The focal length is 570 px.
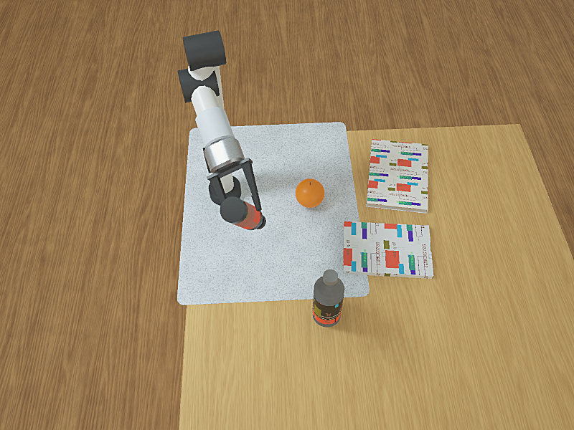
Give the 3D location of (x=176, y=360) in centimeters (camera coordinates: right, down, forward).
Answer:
(-35.8, 47.2, 183.6)

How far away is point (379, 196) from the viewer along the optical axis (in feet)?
4.70

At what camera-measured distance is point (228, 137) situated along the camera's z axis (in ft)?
3.40

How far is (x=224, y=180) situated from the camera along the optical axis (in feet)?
4.53

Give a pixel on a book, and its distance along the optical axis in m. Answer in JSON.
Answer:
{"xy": [387, 250], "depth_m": 1.343}

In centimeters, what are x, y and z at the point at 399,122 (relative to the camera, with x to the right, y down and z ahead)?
(48.4, -39.7, 244.6)

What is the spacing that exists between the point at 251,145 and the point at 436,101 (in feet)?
4.15

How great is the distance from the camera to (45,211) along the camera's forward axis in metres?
2.19

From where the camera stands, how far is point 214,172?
1.04m

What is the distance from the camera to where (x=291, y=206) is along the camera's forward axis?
56.61 inches

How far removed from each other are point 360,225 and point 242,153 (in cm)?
45.2

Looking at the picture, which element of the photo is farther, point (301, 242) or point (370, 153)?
point (370, 153)

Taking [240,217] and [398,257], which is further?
[398,257]

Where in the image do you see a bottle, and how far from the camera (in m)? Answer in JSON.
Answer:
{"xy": [328, 299], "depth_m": 1.145}

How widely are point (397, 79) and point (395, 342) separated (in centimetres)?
167.4

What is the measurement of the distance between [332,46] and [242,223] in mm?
1983

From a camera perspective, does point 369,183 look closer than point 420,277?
No

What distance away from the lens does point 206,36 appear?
1024 millimetres

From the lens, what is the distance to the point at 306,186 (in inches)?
54.67
